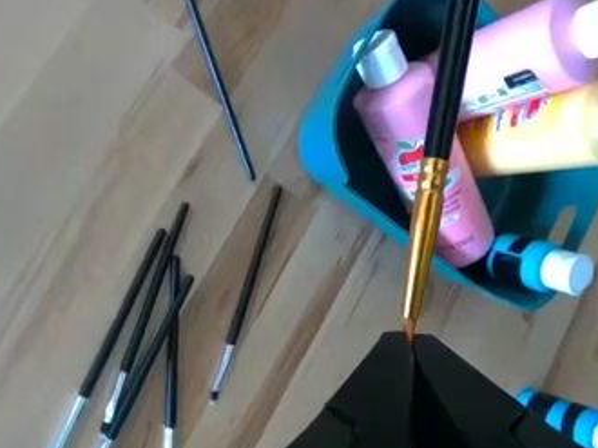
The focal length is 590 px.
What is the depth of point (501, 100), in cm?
34.3
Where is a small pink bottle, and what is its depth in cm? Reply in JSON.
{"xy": [542, 49], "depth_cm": 30.4}
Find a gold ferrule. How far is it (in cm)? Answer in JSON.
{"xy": [434, 165], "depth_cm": 10.8}
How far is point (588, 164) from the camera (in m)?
0.339
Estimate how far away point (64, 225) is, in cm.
32.0
